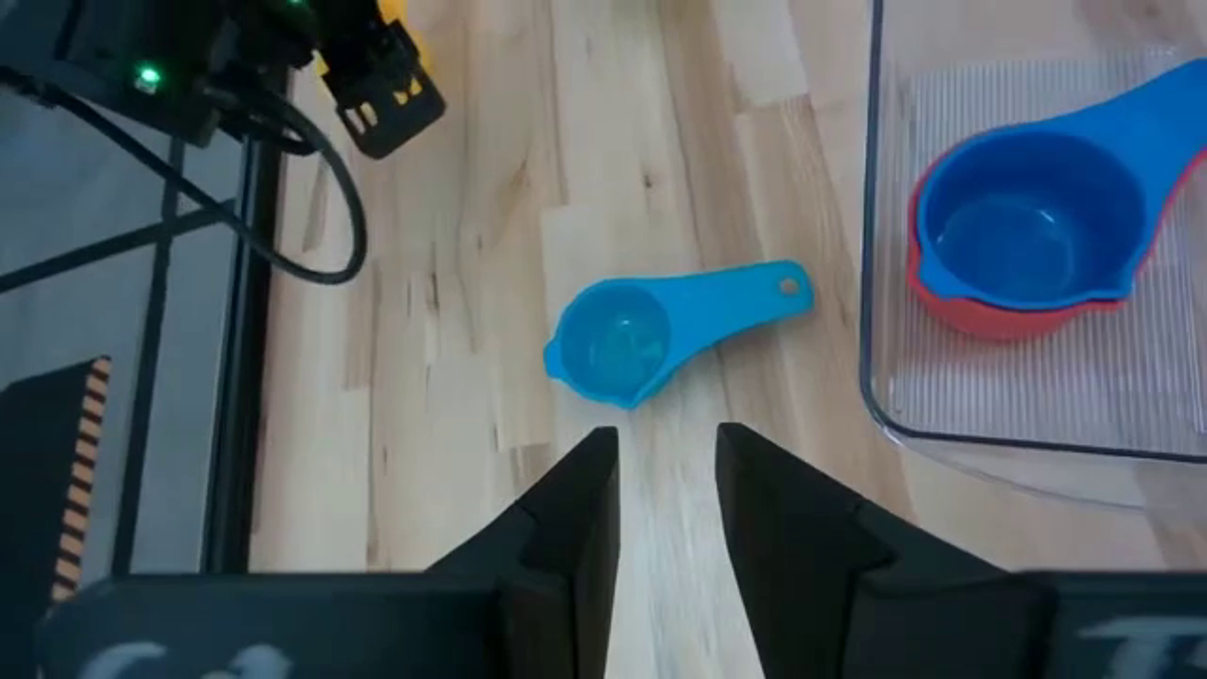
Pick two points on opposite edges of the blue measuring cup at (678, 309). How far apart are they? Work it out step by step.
Real size: about 12.0 cm
Edge pixels: (557, 378), (759, 264)
Size in the image = sqrt((759 - 557)^2 + (378 - 264)^2) = 232 px
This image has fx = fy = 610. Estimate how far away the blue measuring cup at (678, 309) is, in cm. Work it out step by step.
Depth = focal length * real size / size in the image = 610 * 12.0 / 232 = 31.6 cm
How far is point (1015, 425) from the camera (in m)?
0.276
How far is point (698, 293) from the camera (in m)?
0.310
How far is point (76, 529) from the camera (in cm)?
166.2
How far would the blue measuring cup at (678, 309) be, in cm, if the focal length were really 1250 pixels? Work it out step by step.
Depth = focal length * real size / size in the image = 1250 * 12.0 / 232 = 64.7 cm
